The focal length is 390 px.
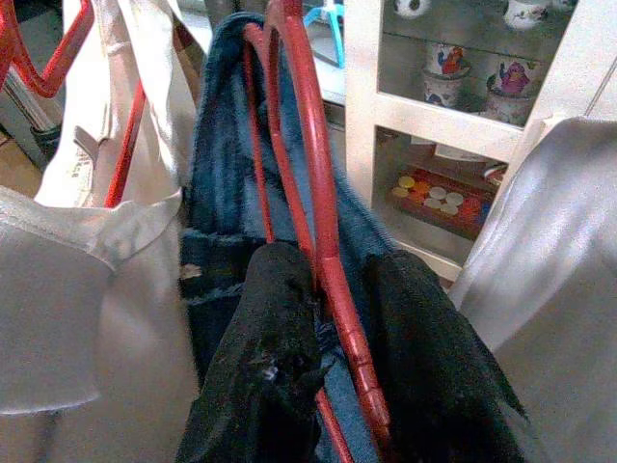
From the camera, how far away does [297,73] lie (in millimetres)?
72

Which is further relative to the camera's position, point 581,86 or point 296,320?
point 581,86

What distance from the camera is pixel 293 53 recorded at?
0.237 feet

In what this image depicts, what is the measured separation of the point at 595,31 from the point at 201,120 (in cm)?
48.2

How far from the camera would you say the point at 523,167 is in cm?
20.8

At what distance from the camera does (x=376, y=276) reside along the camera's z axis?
8.0 centimetres

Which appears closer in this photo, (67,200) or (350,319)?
(350,319)

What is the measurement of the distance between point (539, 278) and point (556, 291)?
0.012 meters

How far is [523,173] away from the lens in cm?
20.6

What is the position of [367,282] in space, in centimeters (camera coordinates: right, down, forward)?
(1.2, 1.2, 8.3)

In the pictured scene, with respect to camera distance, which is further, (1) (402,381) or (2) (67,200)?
(2) (67,200)

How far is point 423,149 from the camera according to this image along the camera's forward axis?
81.1 cm

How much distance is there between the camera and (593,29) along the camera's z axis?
438 mm

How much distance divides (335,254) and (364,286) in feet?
0.033

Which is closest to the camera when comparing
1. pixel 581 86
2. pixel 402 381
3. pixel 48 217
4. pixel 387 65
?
pixel 402 381

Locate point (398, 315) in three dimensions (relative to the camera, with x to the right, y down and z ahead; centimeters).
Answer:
(1.6, 1.6, 7.0)

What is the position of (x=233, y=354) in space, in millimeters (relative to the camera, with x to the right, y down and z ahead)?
(-12, 20, 61)

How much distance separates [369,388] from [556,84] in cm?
56.5

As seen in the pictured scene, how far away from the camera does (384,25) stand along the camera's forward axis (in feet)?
2.026

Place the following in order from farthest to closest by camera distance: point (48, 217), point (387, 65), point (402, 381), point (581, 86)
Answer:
point (387, 65)
point (581, 86)
point (48, 217)
point (402, 381)

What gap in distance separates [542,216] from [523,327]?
0.064 m

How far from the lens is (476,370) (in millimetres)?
60

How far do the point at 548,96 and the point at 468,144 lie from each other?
0.165m
